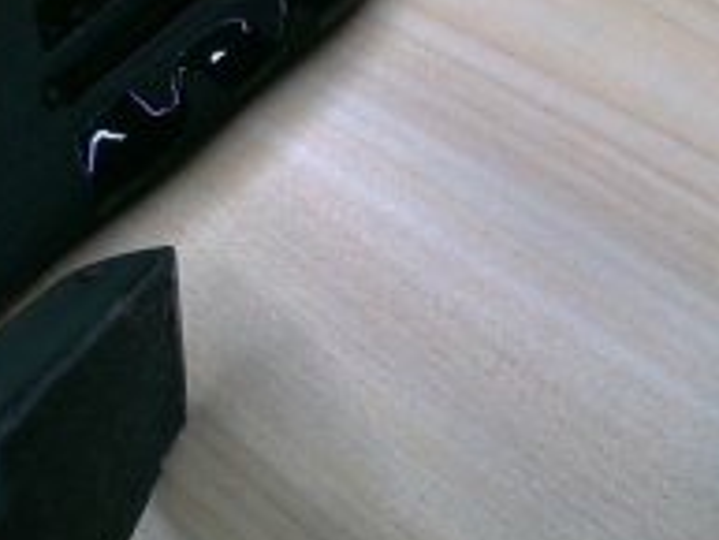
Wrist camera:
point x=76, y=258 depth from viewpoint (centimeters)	11.9
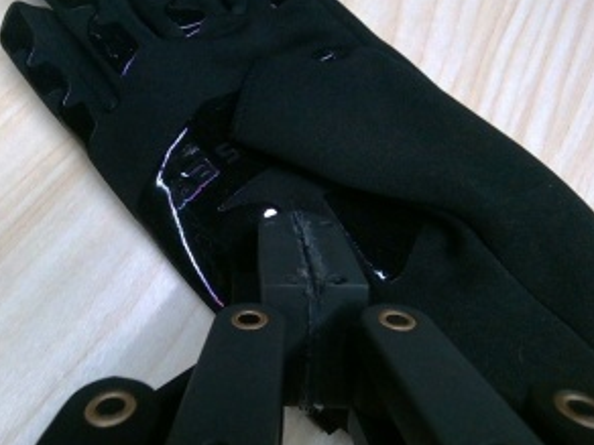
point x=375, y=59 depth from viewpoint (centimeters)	13.0
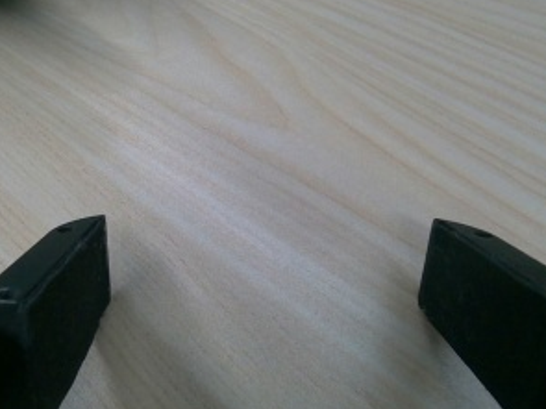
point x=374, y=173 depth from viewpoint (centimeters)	12.8
